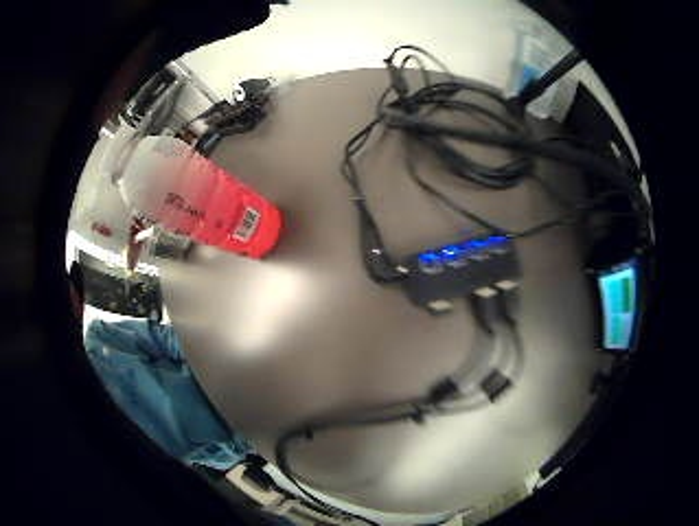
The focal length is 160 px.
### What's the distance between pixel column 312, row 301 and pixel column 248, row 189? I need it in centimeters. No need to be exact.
Best guess: 13 cm.

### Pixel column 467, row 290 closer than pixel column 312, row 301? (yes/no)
yes

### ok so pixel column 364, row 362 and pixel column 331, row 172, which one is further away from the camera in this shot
Pixel column 331, row 172 is the farther one.

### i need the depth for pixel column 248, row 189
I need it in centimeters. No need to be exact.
It's 14 cm away.

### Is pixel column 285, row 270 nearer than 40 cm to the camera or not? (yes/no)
yes

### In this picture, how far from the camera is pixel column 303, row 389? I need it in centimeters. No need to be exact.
Maybe 14 cm.

